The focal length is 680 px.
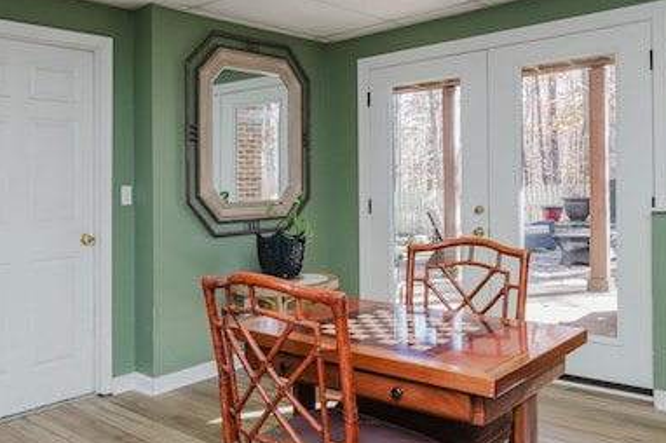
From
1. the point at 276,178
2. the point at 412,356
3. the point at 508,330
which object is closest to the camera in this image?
the point at 412,356

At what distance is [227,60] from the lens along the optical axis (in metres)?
4.30

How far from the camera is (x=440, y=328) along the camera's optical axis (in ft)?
7.18

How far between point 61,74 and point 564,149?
9.29 ft

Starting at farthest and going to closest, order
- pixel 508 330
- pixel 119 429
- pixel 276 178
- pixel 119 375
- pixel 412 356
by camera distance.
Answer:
pixel 276 178 → pixel 119 375 → pixel 119 429 → pixel 508 330 → pixel 412 356

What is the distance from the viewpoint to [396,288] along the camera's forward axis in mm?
4772

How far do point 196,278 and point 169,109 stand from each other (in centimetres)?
102

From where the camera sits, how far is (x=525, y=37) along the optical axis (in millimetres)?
4116

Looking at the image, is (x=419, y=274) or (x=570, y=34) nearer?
(x=570, y=34)

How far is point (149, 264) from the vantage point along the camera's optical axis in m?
3.86

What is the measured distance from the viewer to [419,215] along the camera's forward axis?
4.62m

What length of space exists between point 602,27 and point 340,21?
60.4 inches

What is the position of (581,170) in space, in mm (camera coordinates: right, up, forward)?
(1376, 279, 3960)

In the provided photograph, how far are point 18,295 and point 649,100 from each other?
11.3 ft

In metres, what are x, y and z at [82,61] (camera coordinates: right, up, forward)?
(-1.41, 0.89, 3.78)

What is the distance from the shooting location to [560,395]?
3833 millimetres

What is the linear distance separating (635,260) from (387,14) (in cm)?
203

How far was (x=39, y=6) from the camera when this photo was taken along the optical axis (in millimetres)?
3536

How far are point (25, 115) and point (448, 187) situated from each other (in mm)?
2571

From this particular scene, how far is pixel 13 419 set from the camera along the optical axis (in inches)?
132

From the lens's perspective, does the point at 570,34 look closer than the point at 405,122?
Yes

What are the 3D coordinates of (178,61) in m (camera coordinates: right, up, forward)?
(-0.91, 0.94, 4.01)

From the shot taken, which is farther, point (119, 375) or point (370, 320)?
point (119, 375)
